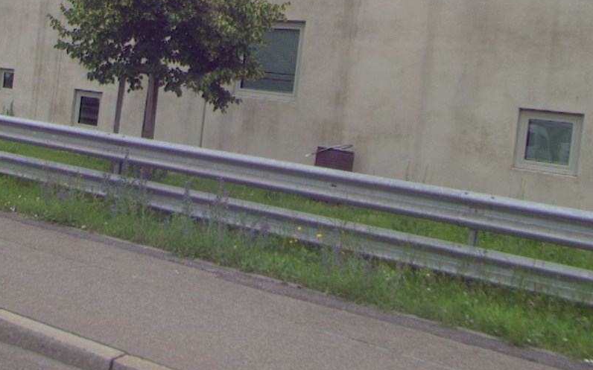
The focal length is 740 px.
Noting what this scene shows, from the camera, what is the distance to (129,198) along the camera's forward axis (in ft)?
25.6

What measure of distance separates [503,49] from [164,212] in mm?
5588

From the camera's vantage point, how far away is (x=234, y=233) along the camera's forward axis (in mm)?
7607

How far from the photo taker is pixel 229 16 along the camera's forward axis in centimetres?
981

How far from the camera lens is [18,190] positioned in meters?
8.60

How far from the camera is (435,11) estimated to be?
36.8 ft

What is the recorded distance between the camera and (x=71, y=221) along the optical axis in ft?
23.9

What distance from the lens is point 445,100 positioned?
11194 mm

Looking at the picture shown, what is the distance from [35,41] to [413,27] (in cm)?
836

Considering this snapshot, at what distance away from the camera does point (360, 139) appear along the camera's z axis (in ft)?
38.7

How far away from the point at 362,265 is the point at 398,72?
5.63 metres

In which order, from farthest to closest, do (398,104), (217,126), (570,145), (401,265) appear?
(217,126)
(398,104)
(570,145)
(401,265)

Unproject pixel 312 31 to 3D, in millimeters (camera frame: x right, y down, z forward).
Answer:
(251, -2430, 12144)

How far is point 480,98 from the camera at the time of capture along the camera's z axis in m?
11.0

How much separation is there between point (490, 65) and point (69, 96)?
8349 mm

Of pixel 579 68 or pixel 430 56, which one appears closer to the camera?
pixel 579 68

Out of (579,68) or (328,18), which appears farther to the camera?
(328,18)

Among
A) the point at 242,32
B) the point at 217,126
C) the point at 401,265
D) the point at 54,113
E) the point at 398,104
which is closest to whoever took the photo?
the point at 401,265

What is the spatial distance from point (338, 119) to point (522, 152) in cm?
274

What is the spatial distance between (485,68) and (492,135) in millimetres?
934

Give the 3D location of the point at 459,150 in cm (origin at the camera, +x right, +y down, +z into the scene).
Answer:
(231, -51, 1114)

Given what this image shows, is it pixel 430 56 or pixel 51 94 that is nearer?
pixel 430 56

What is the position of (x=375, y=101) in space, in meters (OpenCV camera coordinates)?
(1.19, -1.25, 11.68)
